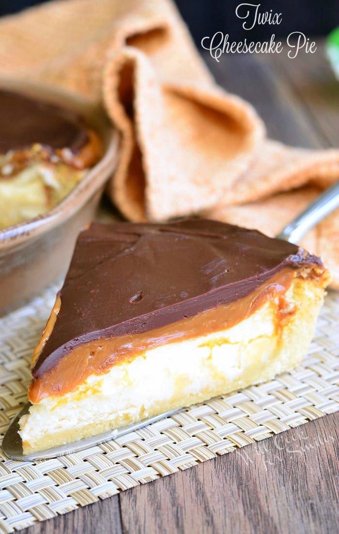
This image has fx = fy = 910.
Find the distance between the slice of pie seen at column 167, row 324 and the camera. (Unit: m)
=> 0.307 m
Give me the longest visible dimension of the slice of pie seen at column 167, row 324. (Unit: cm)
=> 10.8 cm
